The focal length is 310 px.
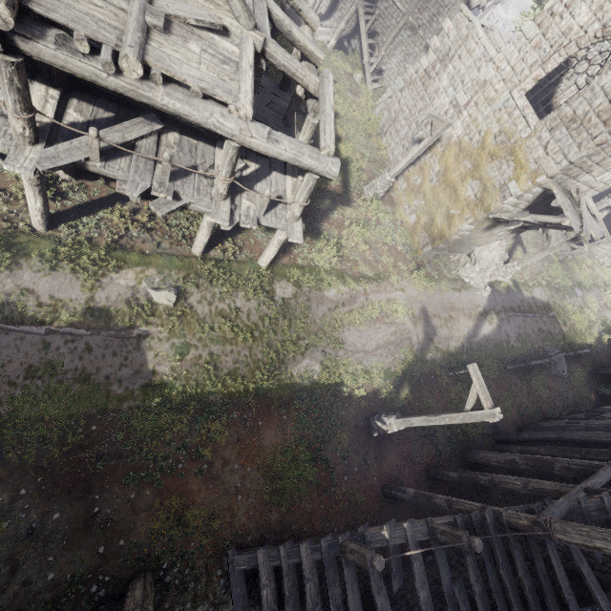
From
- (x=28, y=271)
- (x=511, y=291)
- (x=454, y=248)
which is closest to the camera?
(x=28, y=271)

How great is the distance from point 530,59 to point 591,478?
15.3 meters

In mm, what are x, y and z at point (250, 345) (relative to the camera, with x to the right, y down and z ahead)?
(-1881, 1358, 10469)

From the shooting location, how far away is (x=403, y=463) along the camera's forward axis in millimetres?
11812

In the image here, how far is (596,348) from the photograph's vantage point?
22.0 m

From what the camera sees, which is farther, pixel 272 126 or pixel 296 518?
pixel 272 126

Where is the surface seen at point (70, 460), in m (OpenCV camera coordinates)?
(-5.58, 3.68, 7.25)

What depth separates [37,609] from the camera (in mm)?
6090

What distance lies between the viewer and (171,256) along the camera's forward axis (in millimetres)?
10508

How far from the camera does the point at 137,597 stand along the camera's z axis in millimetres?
6012

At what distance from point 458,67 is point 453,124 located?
3.71 m

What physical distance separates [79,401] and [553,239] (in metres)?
32.0

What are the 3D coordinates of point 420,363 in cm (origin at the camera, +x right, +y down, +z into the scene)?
(533, 268, 1416)

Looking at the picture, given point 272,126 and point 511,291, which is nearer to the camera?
point 272,126

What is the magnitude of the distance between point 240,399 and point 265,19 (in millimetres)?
10730

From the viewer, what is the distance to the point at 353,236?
608 inches

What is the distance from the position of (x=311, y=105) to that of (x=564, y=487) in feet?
43.0

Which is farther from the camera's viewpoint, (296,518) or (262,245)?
(262,245)

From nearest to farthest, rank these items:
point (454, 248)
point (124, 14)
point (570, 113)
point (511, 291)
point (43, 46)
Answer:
point (43, 46) < point (124, 14) < point (570, 113) < point (454, 248) < point (511, 291)

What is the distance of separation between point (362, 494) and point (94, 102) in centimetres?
1421

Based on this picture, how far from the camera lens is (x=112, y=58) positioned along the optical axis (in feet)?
18.7

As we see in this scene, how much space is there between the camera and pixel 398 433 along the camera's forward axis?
12227 mm

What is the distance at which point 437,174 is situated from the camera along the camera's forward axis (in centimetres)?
1591
